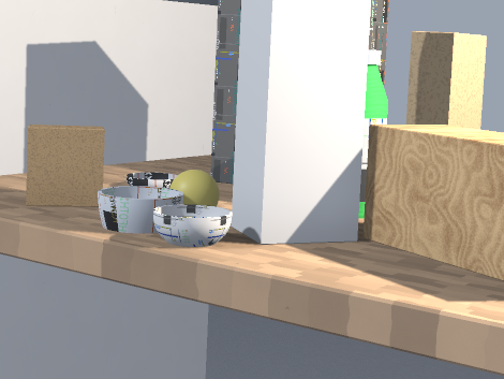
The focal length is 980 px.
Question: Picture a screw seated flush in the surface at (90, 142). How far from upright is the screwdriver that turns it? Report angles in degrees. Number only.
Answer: 90

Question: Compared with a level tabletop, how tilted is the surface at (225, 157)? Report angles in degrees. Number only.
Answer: 90

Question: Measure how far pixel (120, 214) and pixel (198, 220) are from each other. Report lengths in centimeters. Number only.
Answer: 8.2

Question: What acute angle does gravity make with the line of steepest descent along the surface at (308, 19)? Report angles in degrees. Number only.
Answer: 0

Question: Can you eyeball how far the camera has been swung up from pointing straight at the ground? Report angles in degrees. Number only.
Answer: 82

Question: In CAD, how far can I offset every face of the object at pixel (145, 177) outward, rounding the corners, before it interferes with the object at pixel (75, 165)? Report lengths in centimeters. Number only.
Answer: 7.8

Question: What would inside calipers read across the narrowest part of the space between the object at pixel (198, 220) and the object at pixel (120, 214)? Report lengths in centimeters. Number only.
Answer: 0.6

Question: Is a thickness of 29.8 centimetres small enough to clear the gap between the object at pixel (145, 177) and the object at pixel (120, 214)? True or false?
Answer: False

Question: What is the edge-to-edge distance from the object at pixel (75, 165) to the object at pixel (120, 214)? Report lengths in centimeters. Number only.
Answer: 6.0

